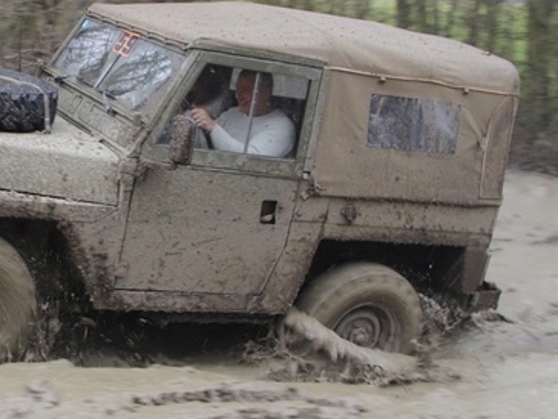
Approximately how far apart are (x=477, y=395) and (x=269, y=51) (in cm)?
208

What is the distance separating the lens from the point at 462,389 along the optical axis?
5577 millimetres

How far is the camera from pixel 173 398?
448 centimetres

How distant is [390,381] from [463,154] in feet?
4.39

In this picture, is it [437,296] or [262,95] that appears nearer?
[262,95]

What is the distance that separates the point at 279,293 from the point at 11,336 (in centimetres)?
151

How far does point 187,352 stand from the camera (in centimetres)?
577

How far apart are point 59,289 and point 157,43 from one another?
133 centimetres

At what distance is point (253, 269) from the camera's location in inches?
207

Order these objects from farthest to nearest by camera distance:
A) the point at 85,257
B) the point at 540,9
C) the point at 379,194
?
the point at 540,9 → the point at 379,194 → the point at 85,257

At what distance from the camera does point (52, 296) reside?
4.87 meters

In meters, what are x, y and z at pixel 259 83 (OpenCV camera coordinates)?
(-0.10, -0.63, 5.11)

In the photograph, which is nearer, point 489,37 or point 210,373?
point 210,373

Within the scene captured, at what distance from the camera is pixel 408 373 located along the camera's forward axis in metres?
5.60

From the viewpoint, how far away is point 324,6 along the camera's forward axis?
36.9ft

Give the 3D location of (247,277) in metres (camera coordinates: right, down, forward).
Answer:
(-0.16, 0.35, 5.26)

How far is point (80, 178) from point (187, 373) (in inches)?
41.6

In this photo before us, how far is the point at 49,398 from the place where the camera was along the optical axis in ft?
13.6

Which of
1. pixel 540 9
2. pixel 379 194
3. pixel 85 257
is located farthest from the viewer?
pixel 540 9

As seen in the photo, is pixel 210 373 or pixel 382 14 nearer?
pixel 210 373

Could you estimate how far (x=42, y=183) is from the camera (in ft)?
14.9

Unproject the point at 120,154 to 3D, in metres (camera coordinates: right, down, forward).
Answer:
(-0.74, -0.26, 4.76)

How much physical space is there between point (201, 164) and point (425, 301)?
6.17 ft
